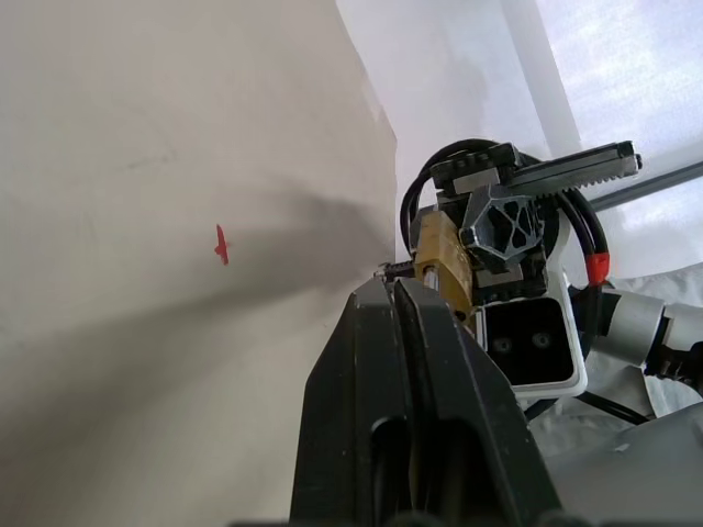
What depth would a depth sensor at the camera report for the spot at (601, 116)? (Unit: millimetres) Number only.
795
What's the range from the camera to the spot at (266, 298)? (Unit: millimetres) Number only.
189
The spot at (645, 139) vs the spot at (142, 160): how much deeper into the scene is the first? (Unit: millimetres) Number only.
667
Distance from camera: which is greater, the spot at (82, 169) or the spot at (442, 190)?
spot at (442, 190)
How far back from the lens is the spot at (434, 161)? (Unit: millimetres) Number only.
206
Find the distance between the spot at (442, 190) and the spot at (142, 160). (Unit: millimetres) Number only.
118
